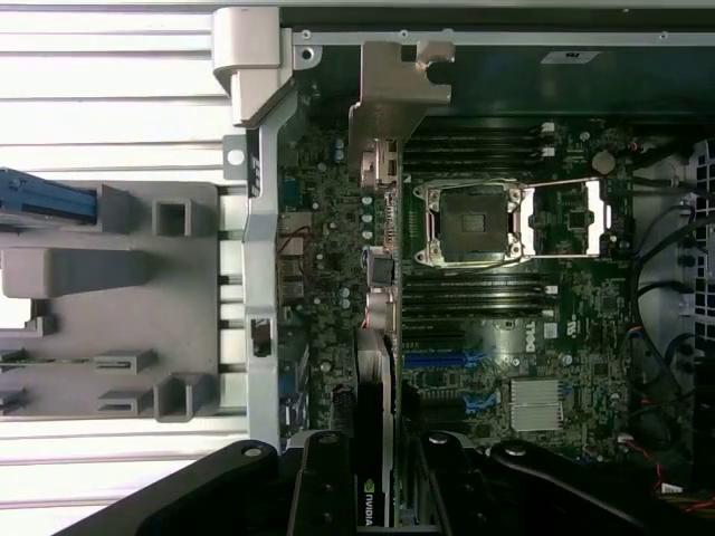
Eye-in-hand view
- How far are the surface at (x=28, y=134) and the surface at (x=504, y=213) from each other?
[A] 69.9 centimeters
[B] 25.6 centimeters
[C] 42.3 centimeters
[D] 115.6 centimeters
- [C] 42.3 centimeters
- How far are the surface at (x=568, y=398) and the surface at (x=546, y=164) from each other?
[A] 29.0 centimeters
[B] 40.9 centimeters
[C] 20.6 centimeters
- [C] 20.6 centimeters
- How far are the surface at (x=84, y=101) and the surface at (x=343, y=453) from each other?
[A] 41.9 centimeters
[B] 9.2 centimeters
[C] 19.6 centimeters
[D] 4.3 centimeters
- [A] 41.9 centimeters
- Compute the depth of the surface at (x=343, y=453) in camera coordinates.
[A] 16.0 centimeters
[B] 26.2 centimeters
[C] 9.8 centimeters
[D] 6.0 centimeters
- [C] 9.8 centimeters
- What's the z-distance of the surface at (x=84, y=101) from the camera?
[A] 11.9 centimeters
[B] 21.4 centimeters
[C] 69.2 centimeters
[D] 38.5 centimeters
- [D] 38.5 centimeters
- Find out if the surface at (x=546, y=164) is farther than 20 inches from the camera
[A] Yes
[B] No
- [B] No
